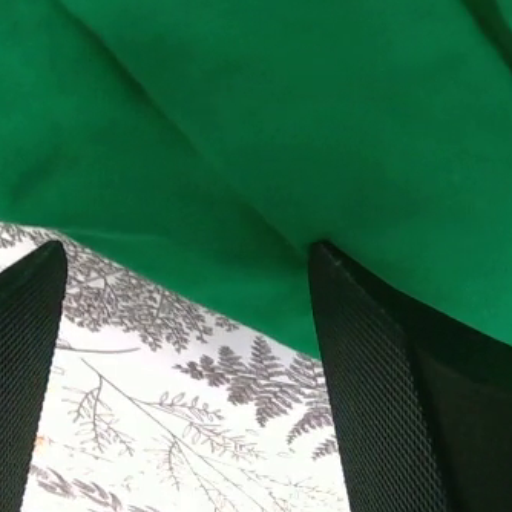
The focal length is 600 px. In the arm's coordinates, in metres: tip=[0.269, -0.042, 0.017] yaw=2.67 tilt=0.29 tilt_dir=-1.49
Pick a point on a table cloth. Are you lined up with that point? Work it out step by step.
Table cloth: at (161, 406)
Where the gripper would land: (185, 252)
Gap right in the image ≈ -0.011 m
Gap up in the image ≈ -0.084 m
Image right, in the arm's axes = (cos(yaw), sin(yaw)) = (cos(2.67), sin(2.67)) = (-0.891, 0.454)
Image up, in the arm's axes = (-sin(yaw), cos(yaw)) = (-0.454, -0.891)
Move = gap right × image right + gap up × image up = -0.011 × (-0.891, 0.454) + (-0.084) × (-0.454, -0.891) = (0.048, 0.070) m
Target = tip + move = (0.269, -0.042) + (0.048, 0.070) = (0.317, 0.028) m
Distance to move = √(0.048² + 0.070²) = 0.085 m
Lined up (within 0.02 m)? 0.085 ≥ 0.02, so no
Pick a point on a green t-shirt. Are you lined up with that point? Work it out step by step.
Green t-shirt: at (236, 31)
Where the gripper would land: (185, 252)
Gap right in the image ≈ 0.011 m
Gap up in the image ≈ 0.060 m
Image right, in the arm's axes = (cos(yaw), sin(yaw)) = (cos(2.67), sin(2.67)) = (-0.891, 0.454)
Image up, in the arm's axes = (-sin(yaw), cos(yaw)) = (-0.454, -0.891)
Move = gap right × image right + gap up × image up = 0.011 × (-0.891, 0.454) + 0.060 × (-0.454, -0.891) = (-0.037, -0.048) m
Target = tip + move = (0.269, -0.042) + (-0.037, -0.048) = (0.232, -0.090) m
Distance to move = √((-0.037)² + (-0.048)²) = 0.061 m
Lined up (within 0.02 m)? 0.061 ≥ 0.02, so no
